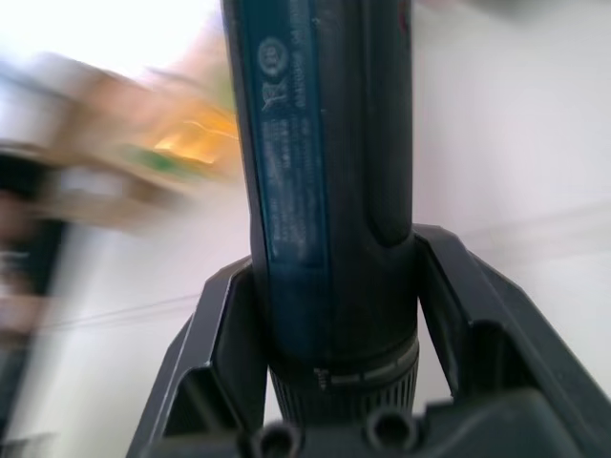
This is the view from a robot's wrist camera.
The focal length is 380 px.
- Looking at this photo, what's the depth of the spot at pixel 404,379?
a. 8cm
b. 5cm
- a
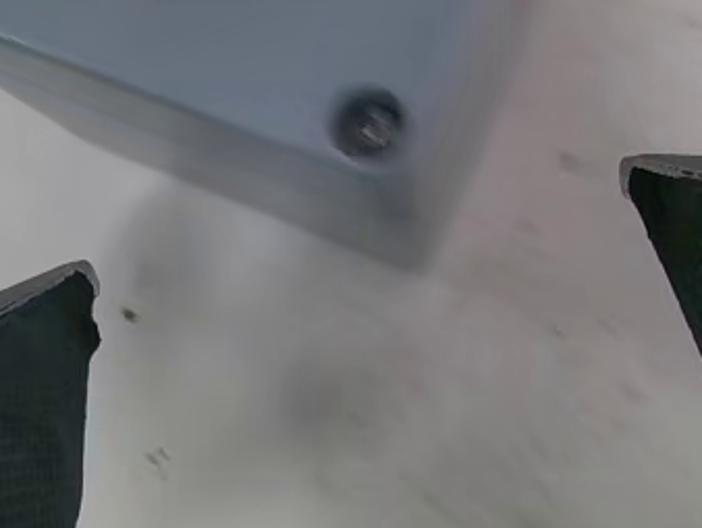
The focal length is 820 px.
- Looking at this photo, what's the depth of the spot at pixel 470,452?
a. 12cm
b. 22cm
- a
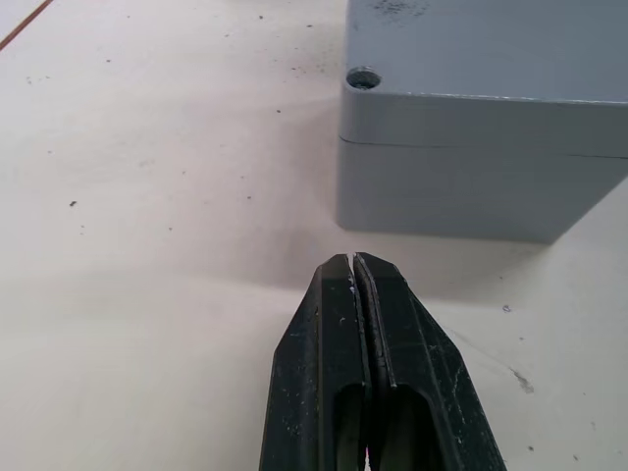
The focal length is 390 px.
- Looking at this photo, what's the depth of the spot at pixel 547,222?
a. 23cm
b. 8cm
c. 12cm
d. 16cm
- c
